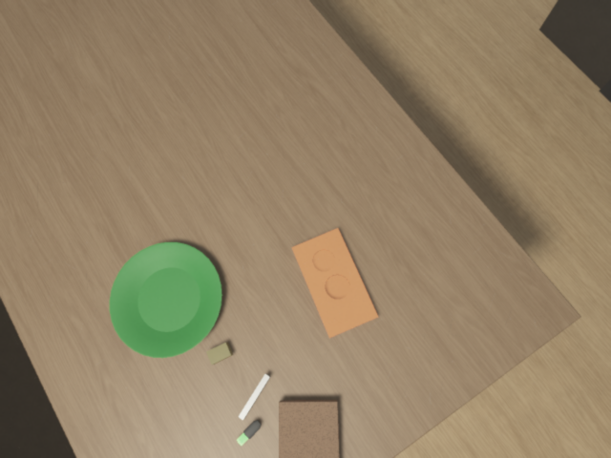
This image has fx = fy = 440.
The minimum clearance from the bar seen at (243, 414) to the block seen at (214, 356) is 61 mm.
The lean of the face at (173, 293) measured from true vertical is 90 deg.
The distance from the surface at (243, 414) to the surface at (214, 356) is 98 mm.
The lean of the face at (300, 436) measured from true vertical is 90 deg.
